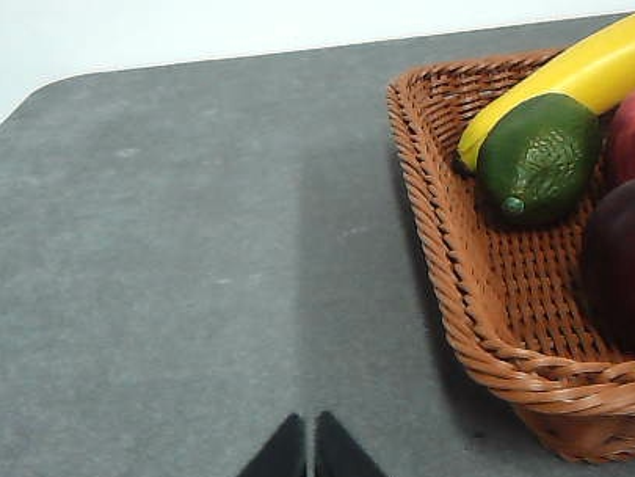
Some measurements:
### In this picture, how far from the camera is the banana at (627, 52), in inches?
about 15.3in

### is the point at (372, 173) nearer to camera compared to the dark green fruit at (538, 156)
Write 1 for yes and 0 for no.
0

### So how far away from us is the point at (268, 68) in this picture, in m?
about 0.679m

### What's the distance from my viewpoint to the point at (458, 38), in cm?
about 68.9cm

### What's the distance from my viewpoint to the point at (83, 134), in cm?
about 58.6cm

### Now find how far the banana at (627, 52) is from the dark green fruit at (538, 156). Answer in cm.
about 9.9cm

